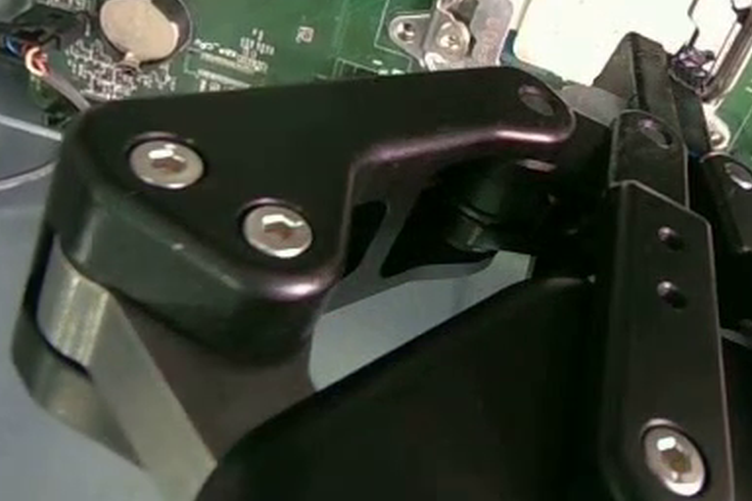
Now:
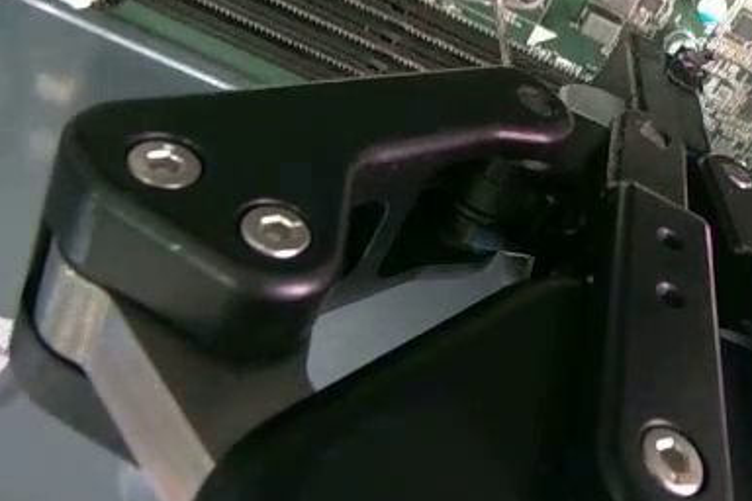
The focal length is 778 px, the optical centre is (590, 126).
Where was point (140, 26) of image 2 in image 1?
hidden
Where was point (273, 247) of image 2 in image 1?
on the gripper
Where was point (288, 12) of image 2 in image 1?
hidden
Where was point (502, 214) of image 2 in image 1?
on the gripper
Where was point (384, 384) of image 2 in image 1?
on the gripper
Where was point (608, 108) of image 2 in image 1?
on the gripper
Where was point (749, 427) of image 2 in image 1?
on the gripper
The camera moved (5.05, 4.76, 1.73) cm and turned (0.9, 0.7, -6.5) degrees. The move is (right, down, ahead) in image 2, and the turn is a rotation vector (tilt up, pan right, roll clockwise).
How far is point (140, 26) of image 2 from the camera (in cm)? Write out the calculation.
Same point in image 1: hidden, so can't triangulate
Depth by eye ≈ 22.2 cm
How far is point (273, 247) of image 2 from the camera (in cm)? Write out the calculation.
Same point in image 1: it moves with the camera, so can't triangulate
Depth by eye ≈ 6.8 cm
